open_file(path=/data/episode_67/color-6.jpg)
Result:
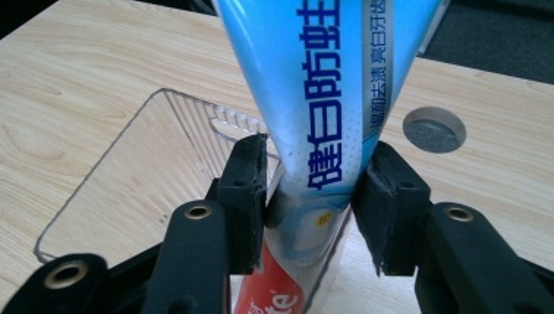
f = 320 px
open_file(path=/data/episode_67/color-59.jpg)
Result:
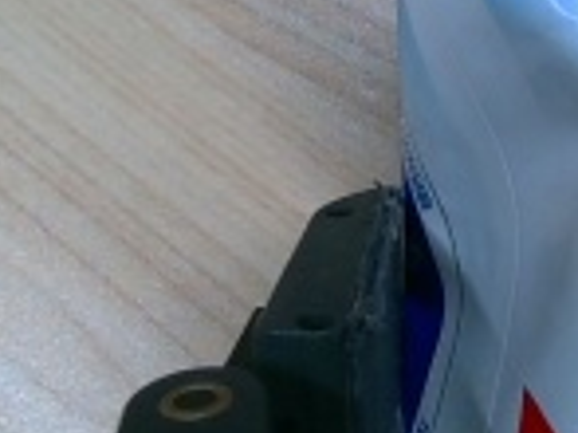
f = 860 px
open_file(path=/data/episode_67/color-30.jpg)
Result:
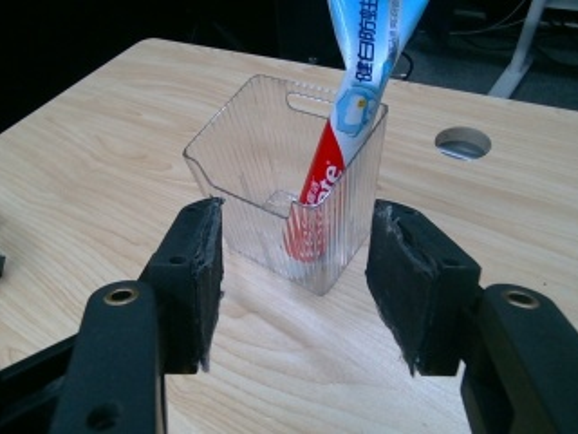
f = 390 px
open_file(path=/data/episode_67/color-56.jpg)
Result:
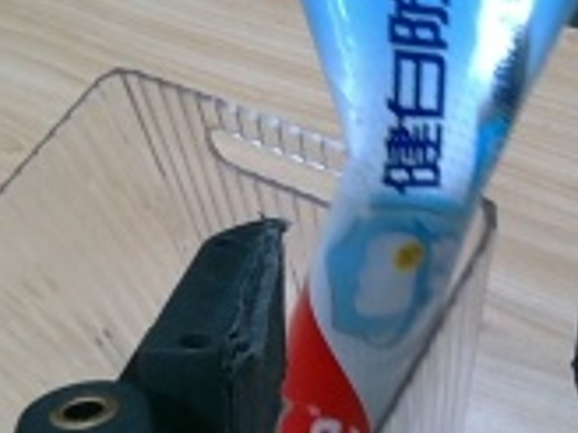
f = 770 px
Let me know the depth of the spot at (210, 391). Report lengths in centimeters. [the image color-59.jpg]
7.1
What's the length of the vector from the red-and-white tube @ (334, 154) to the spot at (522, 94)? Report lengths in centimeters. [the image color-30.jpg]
149.6
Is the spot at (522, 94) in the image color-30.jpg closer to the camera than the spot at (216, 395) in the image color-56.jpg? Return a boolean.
False
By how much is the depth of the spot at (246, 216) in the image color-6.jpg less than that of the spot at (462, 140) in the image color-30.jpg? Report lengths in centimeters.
33.2
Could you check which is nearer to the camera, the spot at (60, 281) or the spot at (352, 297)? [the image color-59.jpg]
spot at (352, 297)
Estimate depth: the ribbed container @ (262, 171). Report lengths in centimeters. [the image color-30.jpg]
34.3
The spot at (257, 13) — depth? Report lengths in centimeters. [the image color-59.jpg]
12.3
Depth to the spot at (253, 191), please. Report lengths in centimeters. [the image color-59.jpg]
11.8
